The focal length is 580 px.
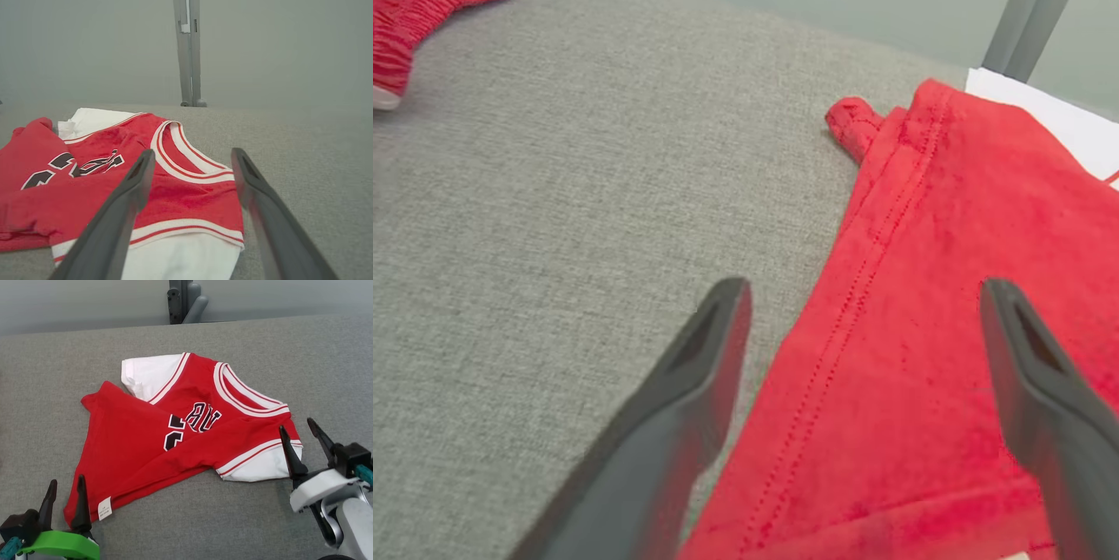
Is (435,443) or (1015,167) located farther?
(1015,167)

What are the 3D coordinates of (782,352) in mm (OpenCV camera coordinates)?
(11, 22, 172)

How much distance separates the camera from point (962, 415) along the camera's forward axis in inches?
6.27

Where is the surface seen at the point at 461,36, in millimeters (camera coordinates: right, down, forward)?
(-125, -109, 274)

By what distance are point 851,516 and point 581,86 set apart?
0.683 ft

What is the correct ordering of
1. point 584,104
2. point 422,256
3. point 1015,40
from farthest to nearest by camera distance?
point 1015,40
point 584,104
point 422,256

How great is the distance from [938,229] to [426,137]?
18.5cm

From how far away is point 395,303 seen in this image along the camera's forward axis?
174 millimetres

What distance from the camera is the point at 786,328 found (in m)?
0.183

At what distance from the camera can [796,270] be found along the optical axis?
0.199m

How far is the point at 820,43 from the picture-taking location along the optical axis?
1.112ft

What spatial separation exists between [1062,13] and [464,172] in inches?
24.91

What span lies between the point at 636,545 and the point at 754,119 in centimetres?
21.9

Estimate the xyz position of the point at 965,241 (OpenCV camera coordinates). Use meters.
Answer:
(0.079, -0.014, 0.198)

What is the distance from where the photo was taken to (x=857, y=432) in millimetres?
156

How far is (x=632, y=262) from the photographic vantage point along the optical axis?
0.193 m

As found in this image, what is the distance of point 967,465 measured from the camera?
0.491 ft

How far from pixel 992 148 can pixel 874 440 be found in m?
0.132

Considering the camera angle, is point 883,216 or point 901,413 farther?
point 883,216

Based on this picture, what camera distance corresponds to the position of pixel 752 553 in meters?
0.132

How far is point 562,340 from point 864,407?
8.6 centimetres

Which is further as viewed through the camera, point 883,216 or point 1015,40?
point 1015,40

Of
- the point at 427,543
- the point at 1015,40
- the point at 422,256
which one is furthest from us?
the point at 1015,40
